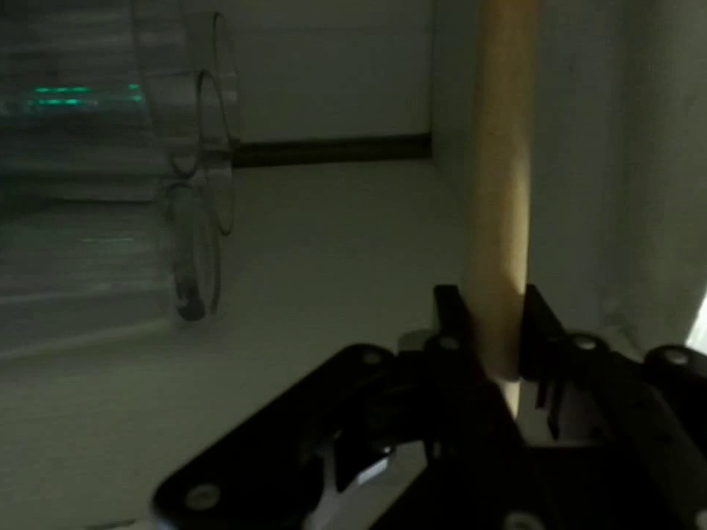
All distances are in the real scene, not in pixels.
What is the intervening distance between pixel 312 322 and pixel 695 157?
7.14 inches

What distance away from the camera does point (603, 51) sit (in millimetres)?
171

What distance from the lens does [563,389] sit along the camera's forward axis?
0.402 feet

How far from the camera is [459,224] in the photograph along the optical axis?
0.346 meters

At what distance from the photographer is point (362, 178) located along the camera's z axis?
402mm

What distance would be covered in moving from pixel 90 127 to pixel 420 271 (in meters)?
0.174

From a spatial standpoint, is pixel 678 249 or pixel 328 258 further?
pixel 328 258

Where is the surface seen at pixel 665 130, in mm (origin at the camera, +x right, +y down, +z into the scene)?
(87, -37, 146)

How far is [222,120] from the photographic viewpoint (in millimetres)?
370

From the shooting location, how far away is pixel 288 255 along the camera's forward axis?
12.58 inches

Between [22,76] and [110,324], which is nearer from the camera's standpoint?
[22,76]

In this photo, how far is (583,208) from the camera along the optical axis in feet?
0.625

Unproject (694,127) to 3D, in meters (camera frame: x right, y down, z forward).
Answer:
(0.088, -0.036, 0.135)

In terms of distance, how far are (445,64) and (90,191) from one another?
24.6 centimetres

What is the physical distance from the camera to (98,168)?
0.225 meters

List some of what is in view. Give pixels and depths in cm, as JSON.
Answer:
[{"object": "wooden spoon", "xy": [502, 147], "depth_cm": 14.6}]

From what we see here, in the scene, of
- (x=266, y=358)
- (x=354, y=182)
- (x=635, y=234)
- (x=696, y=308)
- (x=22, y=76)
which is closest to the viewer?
(x=696, y=308)

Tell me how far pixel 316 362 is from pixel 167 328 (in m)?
0.076
